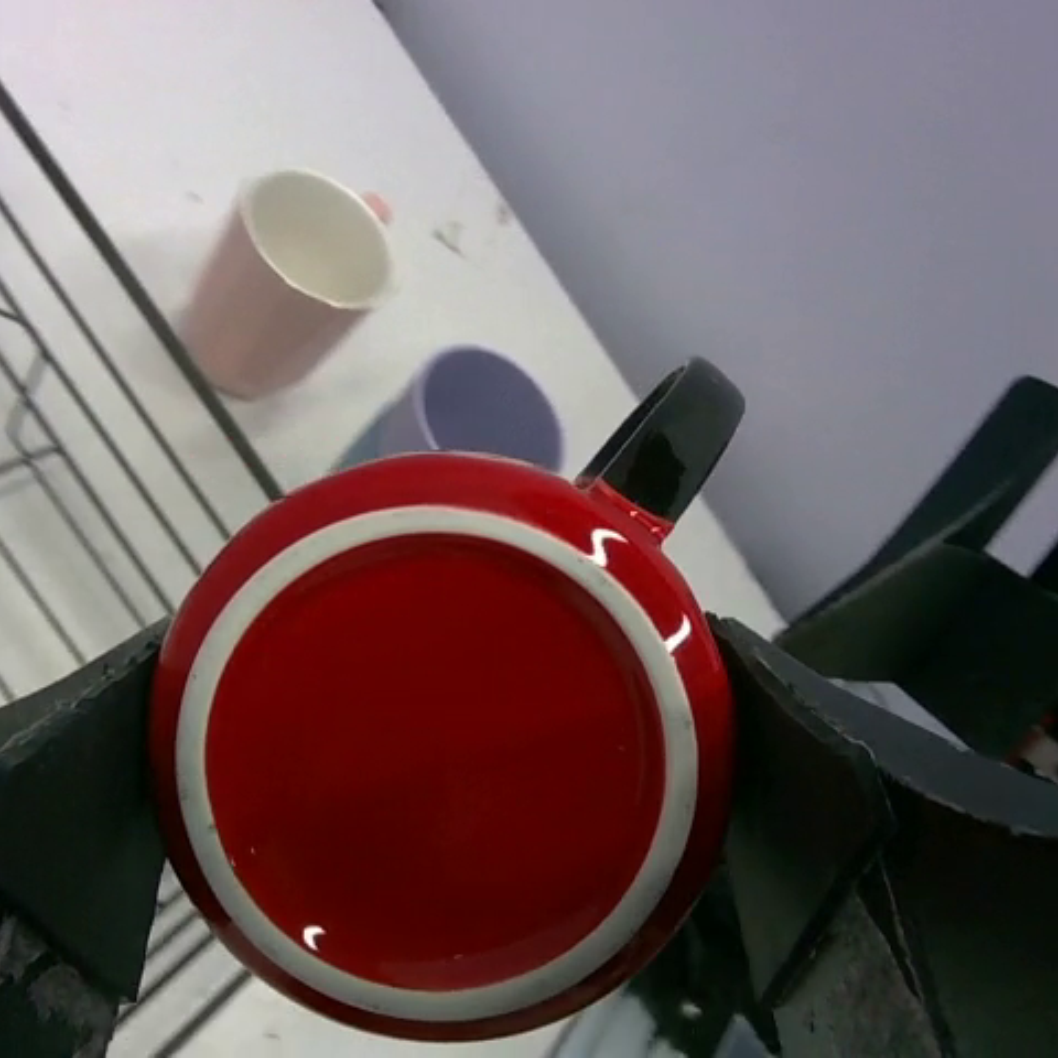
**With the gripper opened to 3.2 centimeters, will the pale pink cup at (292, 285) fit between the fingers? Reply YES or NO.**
NO.

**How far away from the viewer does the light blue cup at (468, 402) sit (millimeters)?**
414 millimeters.

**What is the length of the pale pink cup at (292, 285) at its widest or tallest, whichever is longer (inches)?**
4.8 inches.

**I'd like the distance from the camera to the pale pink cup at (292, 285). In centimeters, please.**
39.1 centimeters.

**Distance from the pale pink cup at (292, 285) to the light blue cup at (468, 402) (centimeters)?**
9.7 centimeters.

